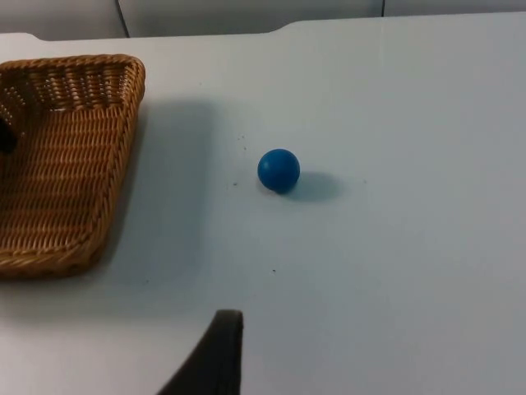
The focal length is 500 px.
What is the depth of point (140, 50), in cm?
75.0
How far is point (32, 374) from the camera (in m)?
0.425
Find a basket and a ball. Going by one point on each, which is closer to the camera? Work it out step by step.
Basket: at (123, 75), depth: about 62.1 cm
Ball: at (279, 169), depth: about 50.5 cm
Depths: 50.5 < 62.1
Answer: ball
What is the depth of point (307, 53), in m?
0.705
